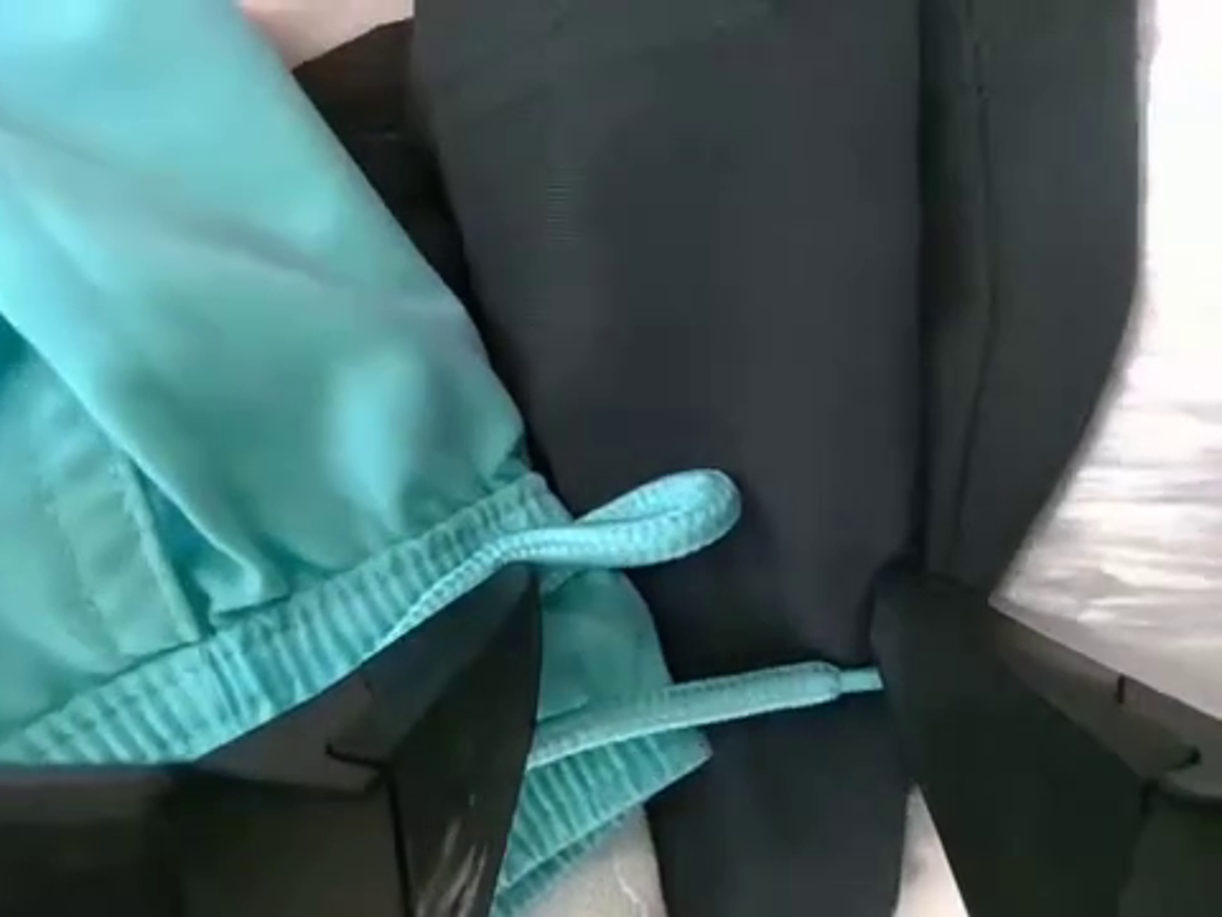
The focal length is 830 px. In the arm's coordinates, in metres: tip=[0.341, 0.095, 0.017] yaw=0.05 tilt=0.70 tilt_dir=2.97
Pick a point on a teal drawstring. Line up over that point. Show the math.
Teal drawstring: pixel (630, 548)
Spot straight below the gripper: (730, 595)
Gap right in the picture ≈ -0.006 m
Gap up in the picture ≈ 0.008 m
Picture right, in the arm's axes = (cos(yaw), sin(yaw)) = (cos(0.05), sin(0.05)) = (0.999, 0.050)
Picture up, in the arm's axes = (-sin(yaw), cos(yaw)) = (-0.050, 0.999)
Move = gap right × picture right + gap up × picture up = -0.006 × (0.999, 0.050) + 0.008 × (-0.050, 0.999) = (-0.006, 0.008) m
New position = tip + move = (0.341, 0.095) + (-0.006, 0.008) = (0.335, 0.103) m
Length of the move = √((-0.006)² + 0.008²) = 0.010 m
Lined up already (within 0.02 m)? 0.010 < 0.02, so yes
